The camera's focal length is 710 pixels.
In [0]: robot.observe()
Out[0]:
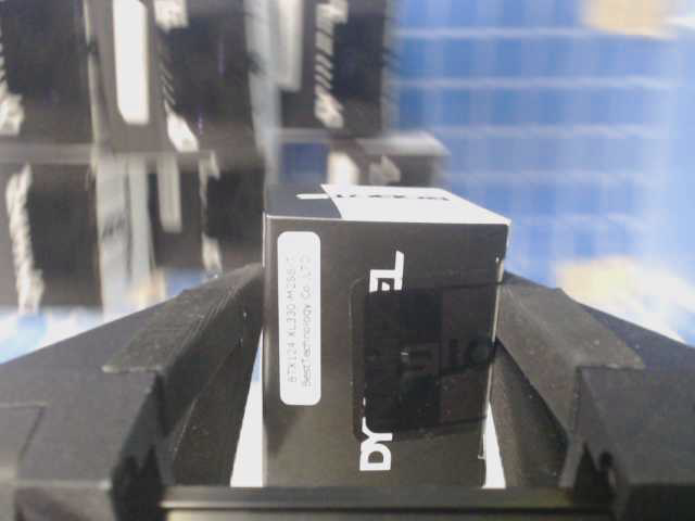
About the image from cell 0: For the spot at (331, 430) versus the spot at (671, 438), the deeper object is the spot at (331, 430).
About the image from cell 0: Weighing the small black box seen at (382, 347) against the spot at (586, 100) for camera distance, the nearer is the small black box seen at (382, 347).
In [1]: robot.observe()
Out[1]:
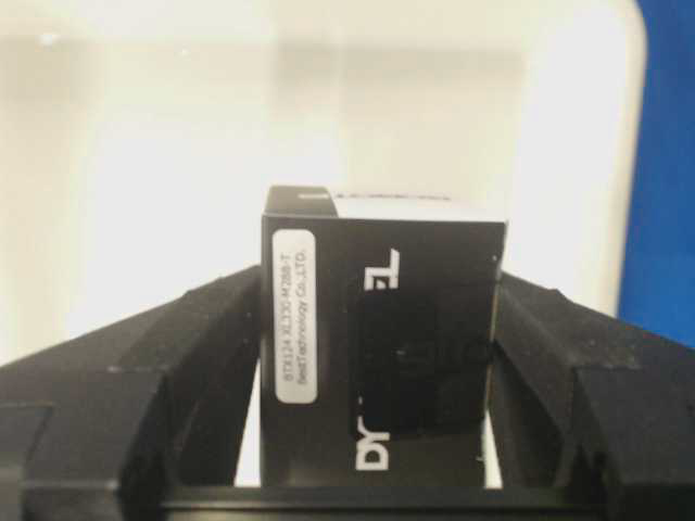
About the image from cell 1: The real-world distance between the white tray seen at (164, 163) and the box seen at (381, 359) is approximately 134 mm.
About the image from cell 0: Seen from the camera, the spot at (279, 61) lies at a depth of 277 mm.
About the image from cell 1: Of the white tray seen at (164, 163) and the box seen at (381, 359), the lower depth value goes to the box.
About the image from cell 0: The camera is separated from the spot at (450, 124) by 341 mm.
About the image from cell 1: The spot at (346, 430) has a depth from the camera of 140 mm.
